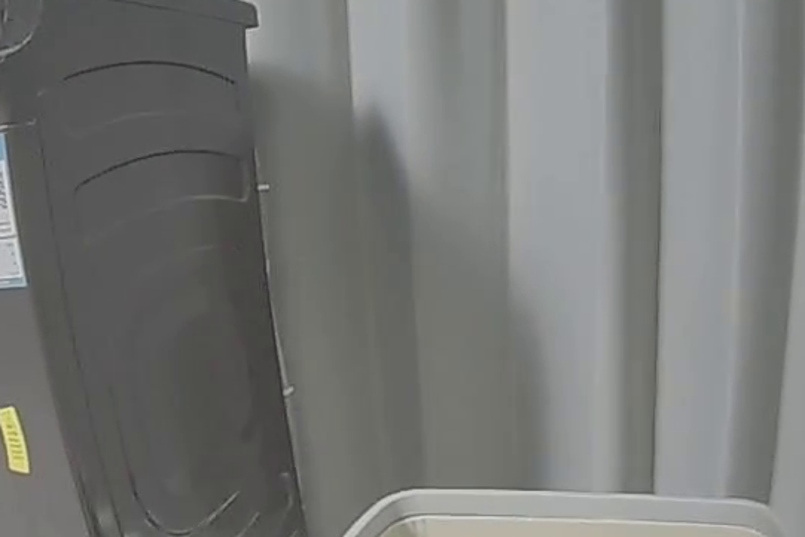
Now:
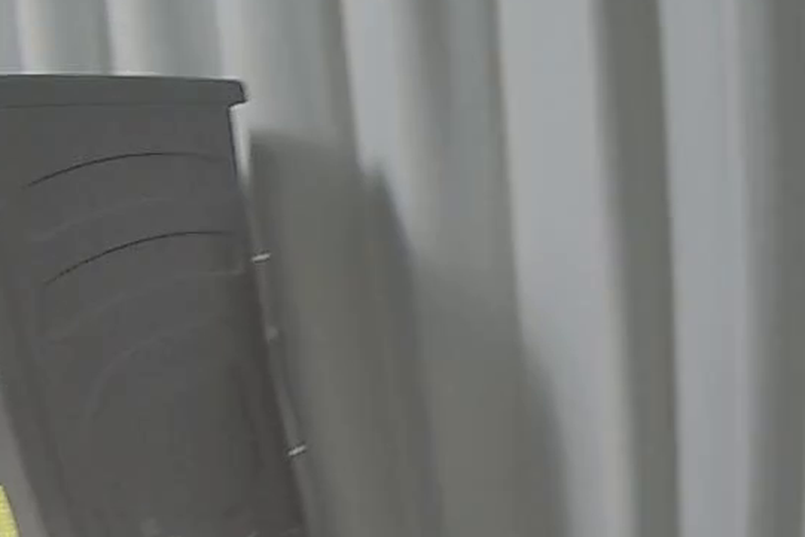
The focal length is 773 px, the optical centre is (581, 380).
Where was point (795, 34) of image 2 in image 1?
[792, 3]
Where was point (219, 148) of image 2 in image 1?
[233, 69]
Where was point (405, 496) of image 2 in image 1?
[383, 442]
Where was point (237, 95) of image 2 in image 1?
[250, 19]
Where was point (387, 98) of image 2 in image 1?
[391, 36]
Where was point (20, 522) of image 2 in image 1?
[33, 448]
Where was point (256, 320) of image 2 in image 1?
[257, 251]
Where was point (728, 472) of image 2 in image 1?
[711, 415]
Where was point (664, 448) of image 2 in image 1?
[647, 393]
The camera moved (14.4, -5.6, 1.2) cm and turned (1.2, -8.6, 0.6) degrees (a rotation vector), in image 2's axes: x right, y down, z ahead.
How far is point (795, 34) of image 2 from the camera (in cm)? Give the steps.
Same point in image 1: (792, 3)
Lens distortion: too large to triangulate
Estimated depth ≈ 86.8 cm
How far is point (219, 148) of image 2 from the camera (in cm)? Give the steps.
Same point in image 1: (233, 69)
Lens distortion: too large to triangulate
Estimated depth ≈ 80.3 cm
